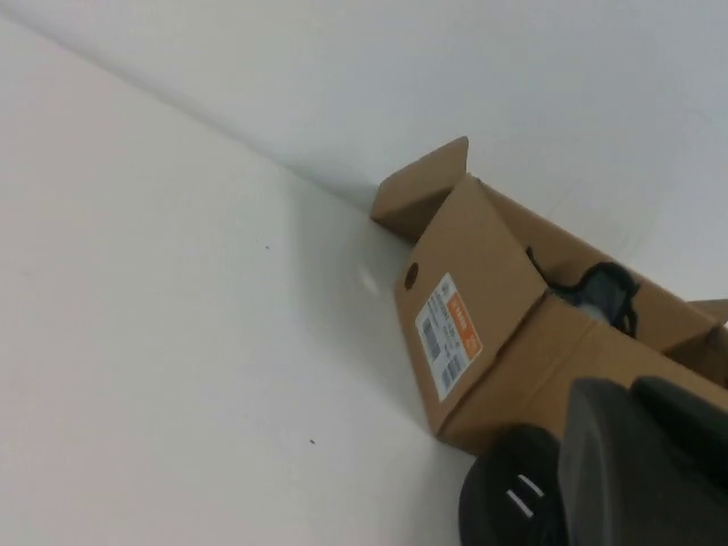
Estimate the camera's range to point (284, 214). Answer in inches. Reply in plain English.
Point (284, 214) has a depth from the camera of 24.7 in.

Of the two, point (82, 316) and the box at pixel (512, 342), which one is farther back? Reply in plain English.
Between point (82, 316) and the box at pixel (512, 342), the more distant from the lens is the box at pixel (512, 342).

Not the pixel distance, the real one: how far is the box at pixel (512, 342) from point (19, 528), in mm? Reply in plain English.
The segment joining the box at pixel (512, 342) and point (19, 528) has a length of 271 mm.

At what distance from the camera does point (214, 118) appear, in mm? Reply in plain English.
Looking through the camera, point (214, 118) is about 741 mm away.

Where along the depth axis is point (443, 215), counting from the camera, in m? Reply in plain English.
From where the picture was taken, point (443, 215) is about 0.585 m away.

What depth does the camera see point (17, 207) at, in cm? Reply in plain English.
In camera coordinates, point (17, 207) has a depth of 40.7 cm.

